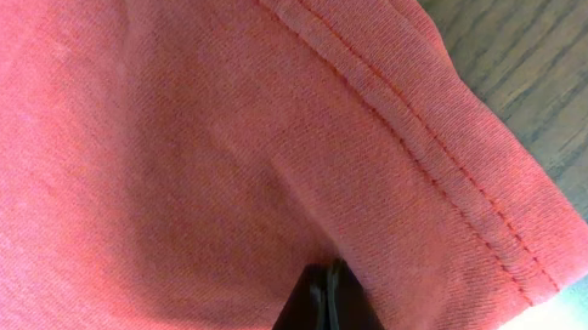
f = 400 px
I want to know how far the spot at (360, 265) is from the camera.
(A) 2.2 centimetres (B) 9.4 centimetres (C) 4.6 centimetres
(B)
How far back from the lens is the spot at (410, 114)?
(A) 5.0 centimetres (B) 8.6 centimetres
(B)
Which object lies further away from the lens, the spot at (482, 51) or the spot at (79, 214)?
(A) the spot at (482, 51) (B) the spot at (79, 214)
(B)
For this image, is the spot at (417, 143) less than 5 centimetres away from the camera?
(A) Yes (B) No
(B)
Estimate the distance that separates the spot at (410, 114) and the spot at (482, 51).
(A) 2.1 centimetres (B) 3.3 centimetres
(A)
Estimate how far the spot at (237, 183) lies from the spot at (79, 214) in the physical scene.
(A) 4.3 centimetres (B) 2.5 centimetres
(A)
Report the depth value at the spot at (237, 183).
(A) 14.1 centimetres (B) 9.7 centimetres
(B)
Please estimate how far the spot at (3, 141) lies from the spot at (360, 265).
(A) 9.5 centimetres (B) 6.5 centimetres
(A)
